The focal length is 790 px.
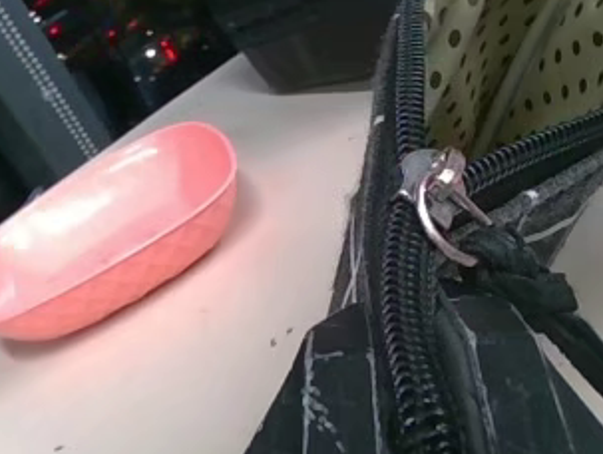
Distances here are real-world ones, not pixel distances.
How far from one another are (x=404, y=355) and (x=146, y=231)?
36.2cm

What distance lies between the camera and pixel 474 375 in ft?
0.22

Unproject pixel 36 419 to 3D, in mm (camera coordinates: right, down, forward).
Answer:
(-108, 79, 321)

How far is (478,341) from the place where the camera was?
7.1 cm

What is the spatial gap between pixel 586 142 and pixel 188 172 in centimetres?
33.4

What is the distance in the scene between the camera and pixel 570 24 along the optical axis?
0.16 m

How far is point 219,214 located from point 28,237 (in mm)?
132

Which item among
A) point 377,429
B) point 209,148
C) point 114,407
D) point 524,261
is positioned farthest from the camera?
point 209,148

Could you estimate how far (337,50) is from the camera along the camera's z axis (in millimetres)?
465

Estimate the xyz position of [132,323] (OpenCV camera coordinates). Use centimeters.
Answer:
(-7.6, 4.3, 35.3)

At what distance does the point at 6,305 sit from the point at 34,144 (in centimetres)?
44.7

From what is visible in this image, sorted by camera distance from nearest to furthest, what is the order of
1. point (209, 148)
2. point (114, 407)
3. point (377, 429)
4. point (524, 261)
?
1. point (377, 429)
2. point (524, 261)
3. point (114, 407)
4. point (209, 148)

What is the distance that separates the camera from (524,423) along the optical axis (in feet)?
0.21

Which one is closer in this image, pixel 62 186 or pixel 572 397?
pixel 572 397

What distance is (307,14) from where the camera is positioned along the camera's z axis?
458 millimetres

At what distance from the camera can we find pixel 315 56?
0.48m

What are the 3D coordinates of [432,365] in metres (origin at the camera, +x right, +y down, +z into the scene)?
(0.012, 0.013, 0.072)

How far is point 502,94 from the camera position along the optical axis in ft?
0.55

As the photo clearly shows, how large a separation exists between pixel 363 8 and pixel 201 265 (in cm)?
16.7

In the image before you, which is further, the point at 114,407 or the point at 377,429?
the point at 114,407

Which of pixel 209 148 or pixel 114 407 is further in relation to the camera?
pixel 209 148

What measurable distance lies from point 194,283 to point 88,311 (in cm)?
4.8

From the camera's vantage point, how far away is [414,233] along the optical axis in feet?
0.29
